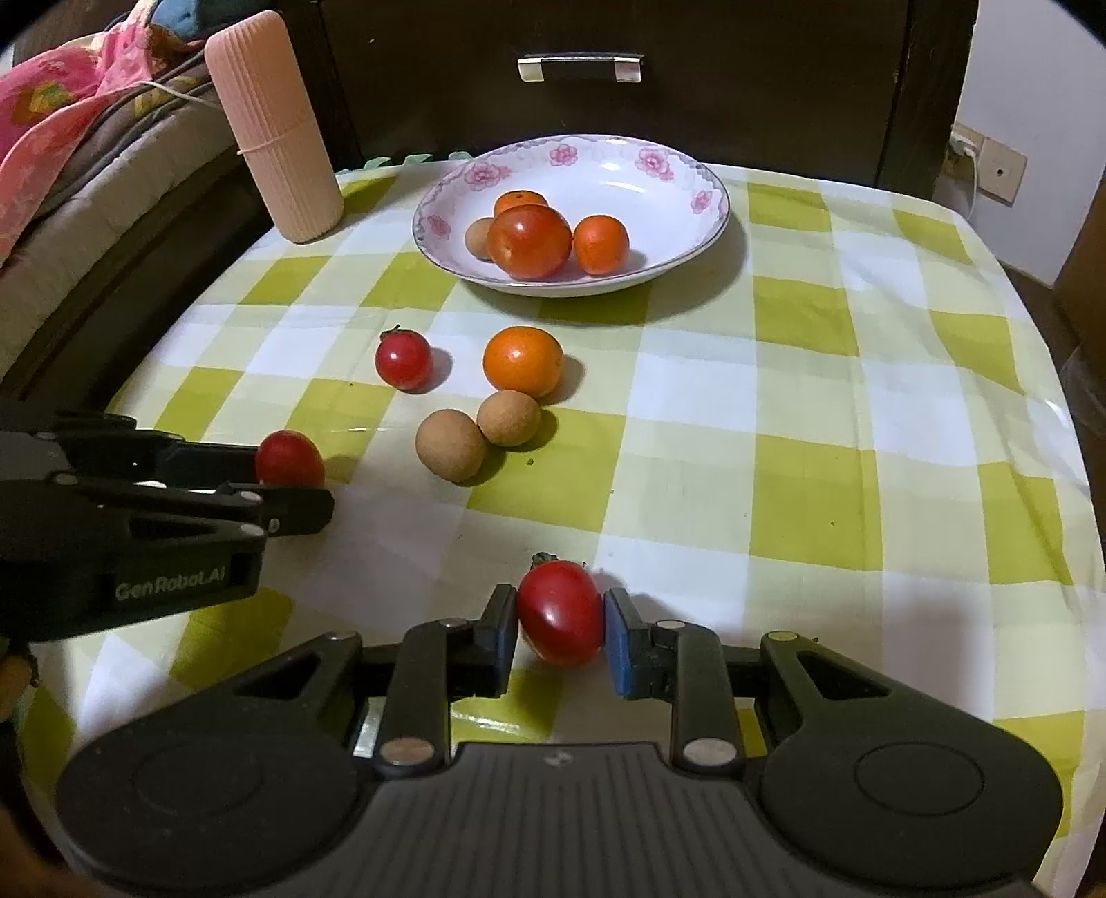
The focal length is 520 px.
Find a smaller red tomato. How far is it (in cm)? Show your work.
Position in the image: (405, 360)
Endpoints: (395, 387), (414, 331)
Span in the image = √((414 - 395)² + (387 - 331)²) = 59 px
Physical span ≈ 2.8 cm
Distance from the camera = focal length × physical span / span in the image = 520 × 2.8 / 59 = 24.7 cm
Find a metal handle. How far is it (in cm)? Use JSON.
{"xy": [574, 67], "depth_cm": 28.0}
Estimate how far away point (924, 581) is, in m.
0.16
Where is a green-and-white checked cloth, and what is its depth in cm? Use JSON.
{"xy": [820, 432], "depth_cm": 20.5}
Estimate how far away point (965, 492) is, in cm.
17.6
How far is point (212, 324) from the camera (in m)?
0.30
